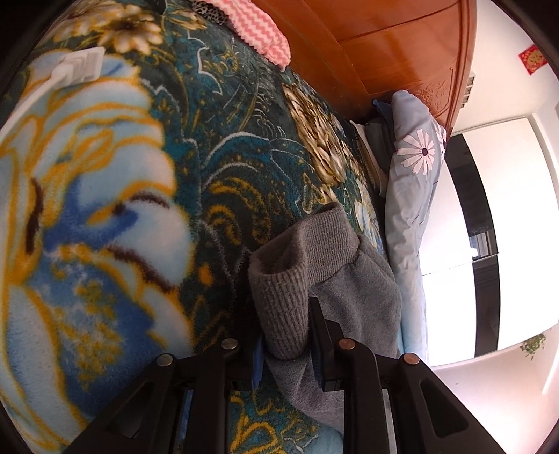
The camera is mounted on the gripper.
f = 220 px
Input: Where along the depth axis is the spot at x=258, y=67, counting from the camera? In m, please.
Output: about 0.206 meters
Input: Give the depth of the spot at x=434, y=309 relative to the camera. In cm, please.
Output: about 155.2 centimeters
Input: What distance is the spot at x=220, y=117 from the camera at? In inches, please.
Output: about 5.1 inches
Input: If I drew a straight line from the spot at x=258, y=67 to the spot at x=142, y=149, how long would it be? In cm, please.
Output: about 23.0 centimeters
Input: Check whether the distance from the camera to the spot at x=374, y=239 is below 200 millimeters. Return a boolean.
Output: false
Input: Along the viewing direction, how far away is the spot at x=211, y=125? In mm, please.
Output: about 122 millimeters
